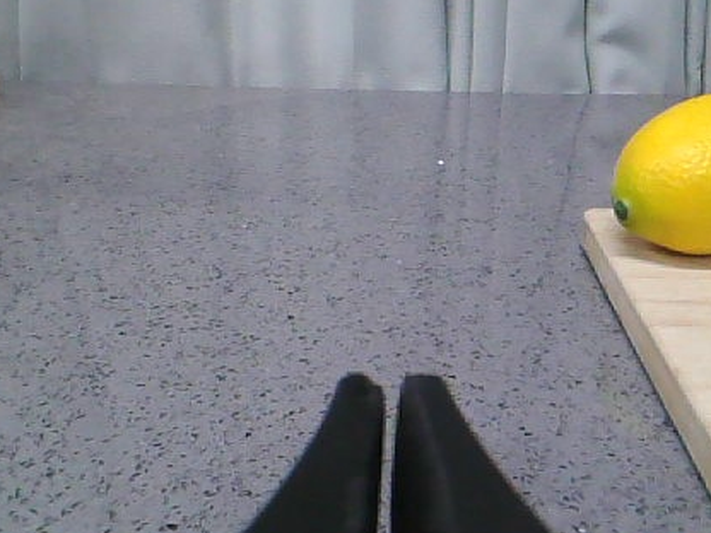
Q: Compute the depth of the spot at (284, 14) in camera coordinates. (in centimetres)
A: about 71.8 centimetres
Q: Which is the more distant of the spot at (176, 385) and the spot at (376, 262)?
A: the spot at (376, 262)
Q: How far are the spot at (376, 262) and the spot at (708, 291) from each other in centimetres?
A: about 14.7 centimetres
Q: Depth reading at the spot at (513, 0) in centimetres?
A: about 68.2 centimetres
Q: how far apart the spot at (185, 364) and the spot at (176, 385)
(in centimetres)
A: about 1.4 centimetres
